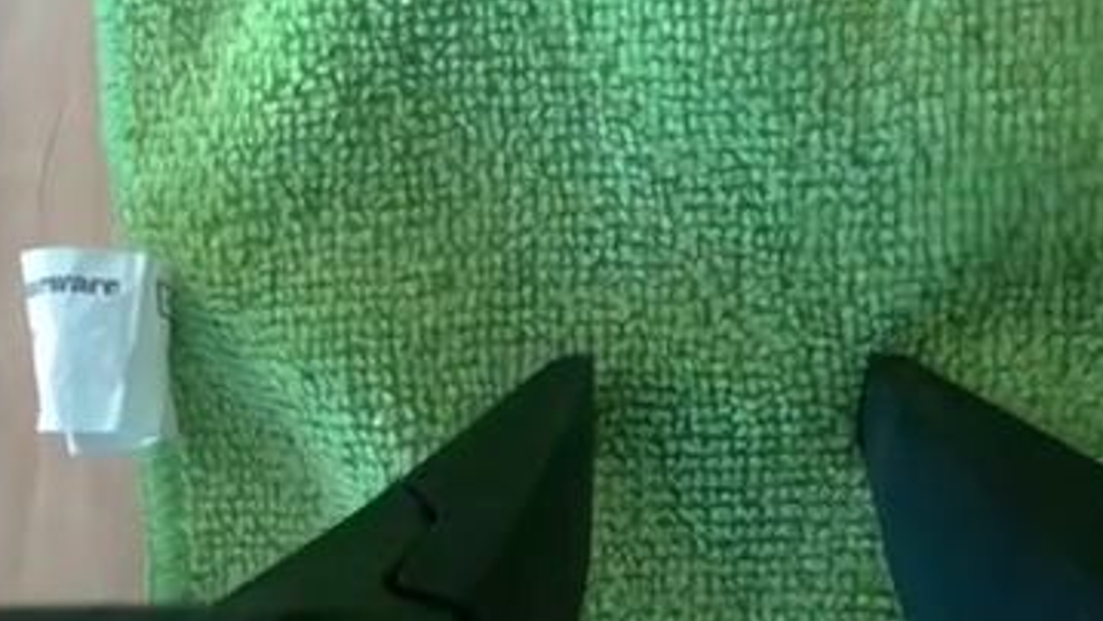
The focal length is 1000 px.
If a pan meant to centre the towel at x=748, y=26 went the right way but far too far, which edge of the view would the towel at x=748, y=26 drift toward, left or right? left
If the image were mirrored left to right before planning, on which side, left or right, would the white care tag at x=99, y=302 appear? right
